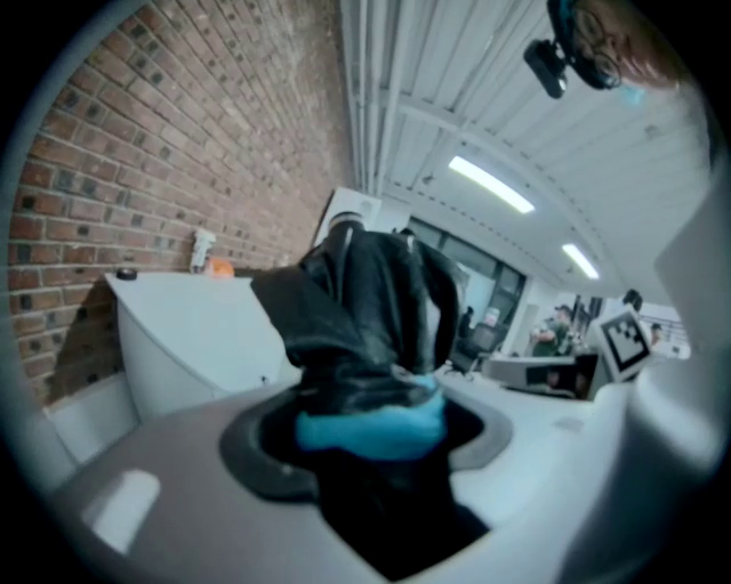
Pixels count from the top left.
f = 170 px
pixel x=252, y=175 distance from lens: 0.70 m
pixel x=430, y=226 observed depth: 3.41 m
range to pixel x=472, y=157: 1.62 m
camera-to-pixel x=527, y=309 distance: 3.21 m
